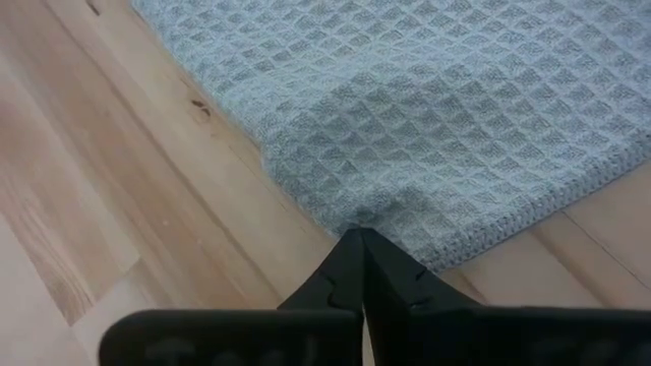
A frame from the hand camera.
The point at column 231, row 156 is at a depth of 12.4 cm.
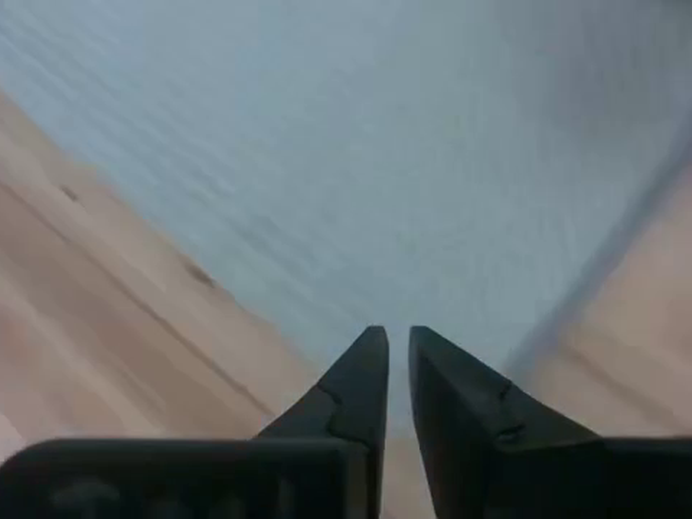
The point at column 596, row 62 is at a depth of 16.0 cm.
